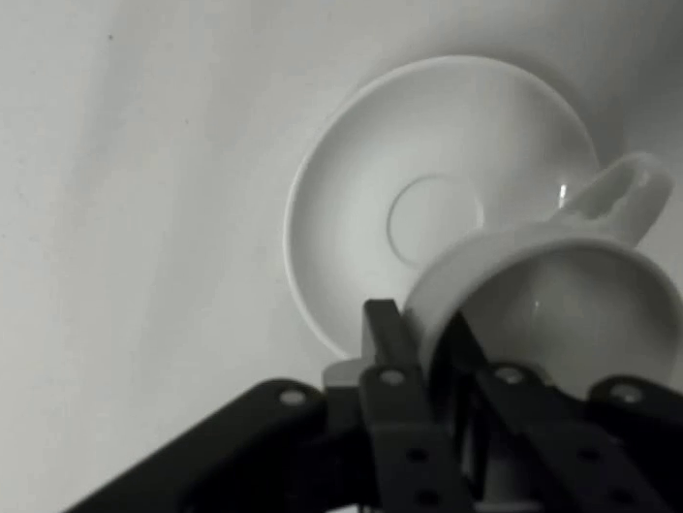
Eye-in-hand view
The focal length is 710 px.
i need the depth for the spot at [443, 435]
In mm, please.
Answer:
Around 105 mm.
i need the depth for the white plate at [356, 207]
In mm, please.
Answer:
Around 261 mm.
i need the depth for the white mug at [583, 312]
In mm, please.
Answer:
Around 192 mm.
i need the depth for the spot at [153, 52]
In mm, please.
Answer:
Around 231 mm.
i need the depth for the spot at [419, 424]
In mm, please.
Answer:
Around 109 mm.
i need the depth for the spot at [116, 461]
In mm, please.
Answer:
Around 274 mm.
